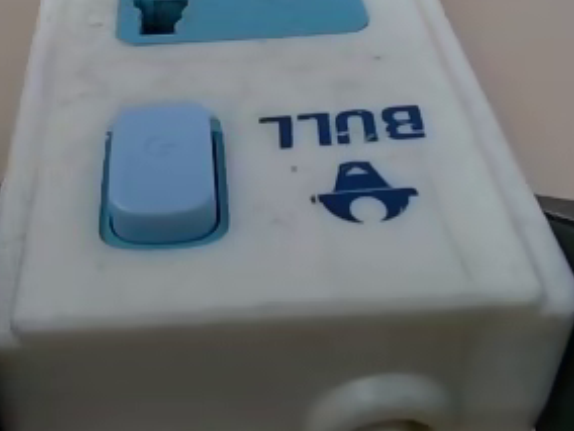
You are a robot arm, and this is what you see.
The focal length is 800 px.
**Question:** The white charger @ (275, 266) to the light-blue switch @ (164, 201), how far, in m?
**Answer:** 0.012 meters

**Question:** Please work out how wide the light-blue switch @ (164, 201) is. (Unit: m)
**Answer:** 0.010 meters

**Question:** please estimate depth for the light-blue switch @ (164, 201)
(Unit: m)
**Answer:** 0.073 meters

